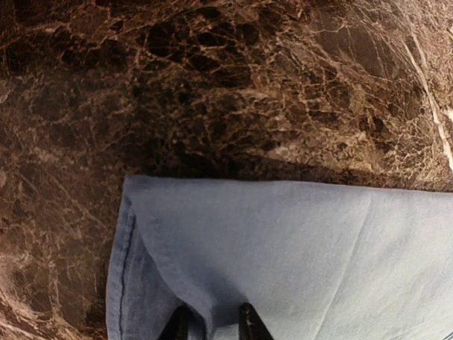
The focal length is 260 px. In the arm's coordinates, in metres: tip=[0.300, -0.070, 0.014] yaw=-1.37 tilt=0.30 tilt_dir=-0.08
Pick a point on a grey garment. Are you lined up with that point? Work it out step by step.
Grey garment: at (343, 268)
Going straight down, the gripper lands at: (214, 315)
Offset right in the picture ≈ 0.050 m
Offset up in the picture ≈ 0.019 m
Picture right, in the arm's axes = (cos(yaw), sin(yaw)) = (cos(-1.37), sin(-1.37)) = (0.199, -0.980)
Picture up, in the arm's axes = (-sin(yaw), cos(yaw)) = (0.980, 0.199)
Move = offset right * picture right + offset up * picture up = 0.050 * (0.199, -0.980) + 0.019 * (0.980, 0.199) = (0.029, -0.045) m
Target = tip + move = (0.300, -0.070) + (0.029, -0.045) = (0.329, -0.115) m
Length of the move = sqrt(0.029^2 + (-0.045)^2) = 0.054 m
Lined up (within 0.02 m)? 0.054 >= 0.02, so no
